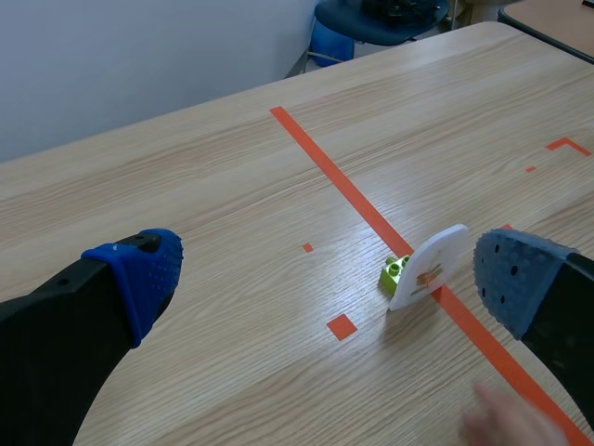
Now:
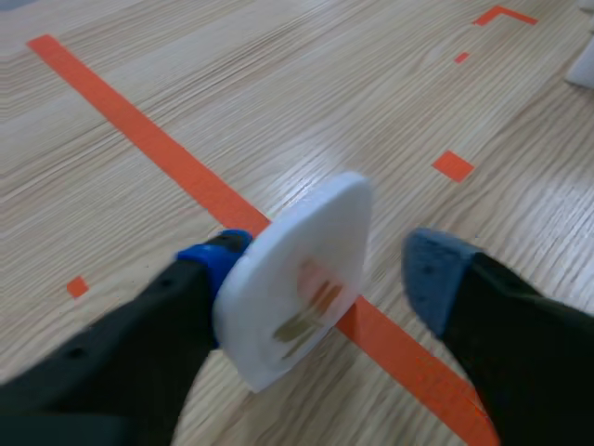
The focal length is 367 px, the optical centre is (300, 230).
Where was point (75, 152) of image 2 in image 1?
[302, 180]
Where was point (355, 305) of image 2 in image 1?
[442, 287]
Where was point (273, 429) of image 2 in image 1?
[396, 327]
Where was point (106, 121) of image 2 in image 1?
[317, 166]
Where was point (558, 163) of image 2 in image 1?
[573, 245]
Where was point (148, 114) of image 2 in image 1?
[340, 167]
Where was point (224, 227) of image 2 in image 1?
[380, 237]
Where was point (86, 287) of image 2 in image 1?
[312, 248]
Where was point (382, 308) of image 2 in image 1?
[455, 292]
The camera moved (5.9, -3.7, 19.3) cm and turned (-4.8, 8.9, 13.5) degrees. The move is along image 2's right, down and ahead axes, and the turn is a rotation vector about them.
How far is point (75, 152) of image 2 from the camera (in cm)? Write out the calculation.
Same point in image 1: (302, 180)
Lens distortion: small
With the camera's turn undone = (302, 180) rotated by (4.8, -8.9, -13.5) degrees = (229, 155)
Parallax in x = 229 - 75 = 154 px
Pixels from centre = 229 - 300 = -71 px
Depth = (focal length * move right - pixels from centre * move ahead) / parallax = (367 * 5.9 - (-71) * 19.3) / 154 = (2165.3 - (-1370.3)) / 154 = 3535.6 / 154 = 23.0 cm
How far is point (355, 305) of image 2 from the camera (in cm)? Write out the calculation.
Same point in image 1: (442, 287)
Lens distortion: small
With the camera's turn undone = (442, 287) rotated by (4.8, -8.9, -13.5) degrees = (385, 228)
Parallax in y = 228 - 305 = -77 px
Pixels from centre = 228 - 230 = -2 px
Depth = (focal length * move down - pixels from centre * move ahead) / parallax = (367 * (-3.7) - (-2) * 19.3) / (-77) = (-1357.9 - (-38.6)) / (-77) = -1319.3 / (-77) = 17.1 cm
